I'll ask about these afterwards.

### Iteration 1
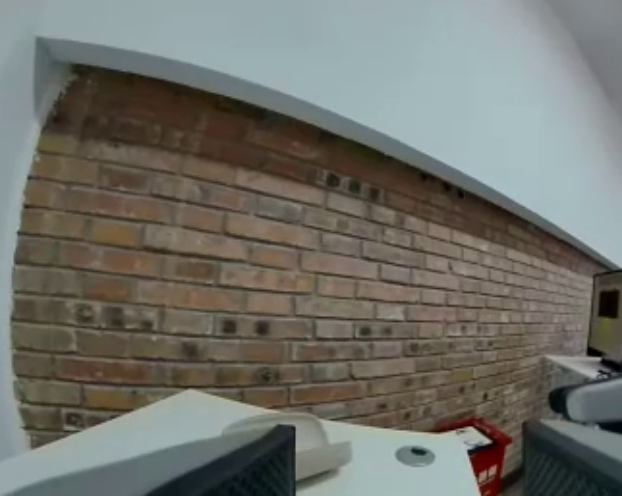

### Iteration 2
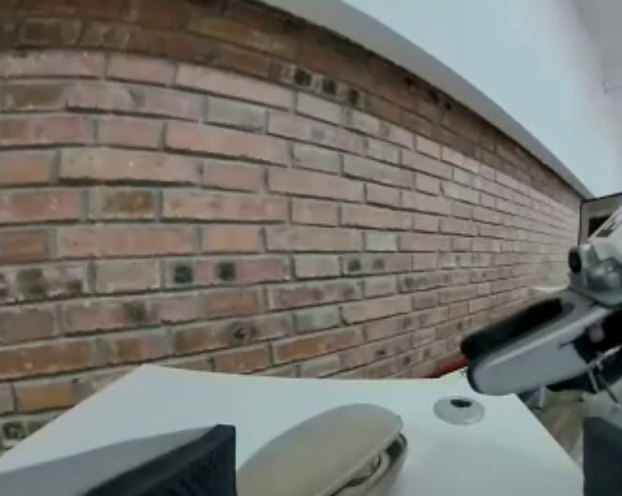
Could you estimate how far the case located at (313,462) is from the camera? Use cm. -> Around 18 cm
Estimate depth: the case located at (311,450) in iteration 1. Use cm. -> Around 32 cm
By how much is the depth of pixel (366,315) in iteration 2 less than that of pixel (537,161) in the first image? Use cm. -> 31 cm
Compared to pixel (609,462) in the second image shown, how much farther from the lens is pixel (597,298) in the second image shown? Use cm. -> Around 7 cm
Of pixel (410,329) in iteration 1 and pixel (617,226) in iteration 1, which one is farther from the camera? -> Pixel (617,226) in iteration 1
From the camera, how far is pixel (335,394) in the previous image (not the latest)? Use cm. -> Around 77 cm
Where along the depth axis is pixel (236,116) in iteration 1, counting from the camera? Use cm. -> Around 76 cm
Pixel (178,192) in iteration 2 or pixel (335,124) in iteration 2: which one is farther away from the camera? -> Pixel (335,124) in iteration 2
